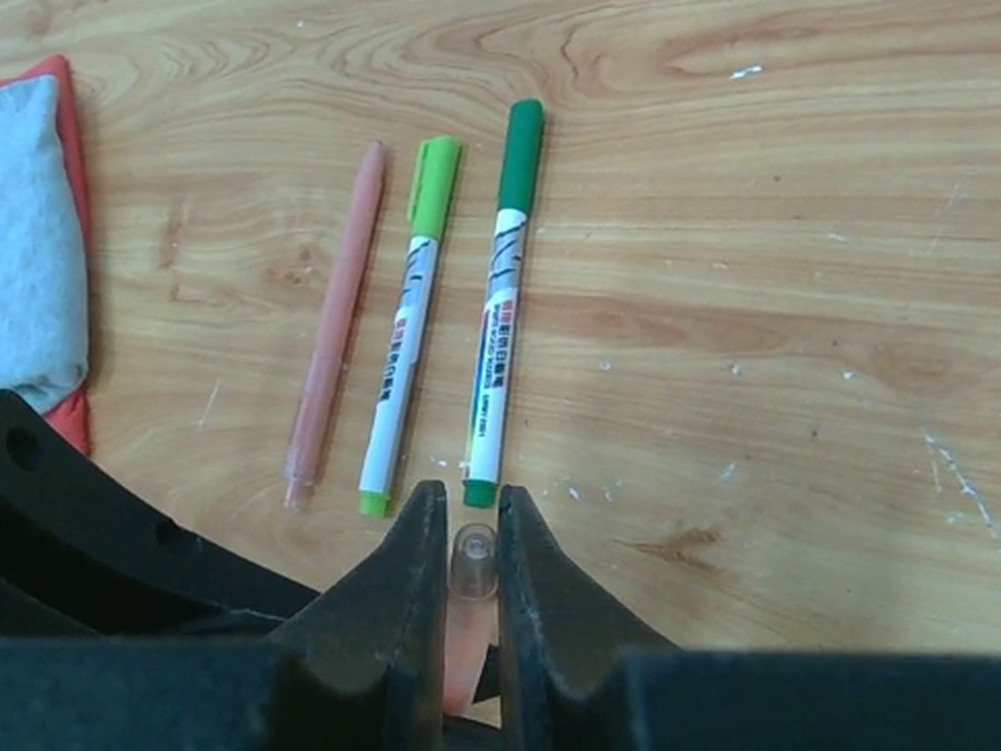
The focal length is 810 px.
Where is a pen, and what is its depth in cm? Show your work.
Pixel: (524, 114)
Opposite edges: (477, 506), (527, 100)
Span in pixels = √((527 - 477)² + (506 - 100)²) = 409 px
Real span ≈ 14.1 cm
Distance = focal length × real span / span in pixels = 810 × 14.1 / 409 = 27.9 cm
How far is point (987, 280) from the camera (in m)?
0.201
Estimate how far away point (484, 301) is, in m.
0.277
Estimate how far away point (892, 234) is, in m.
0.215
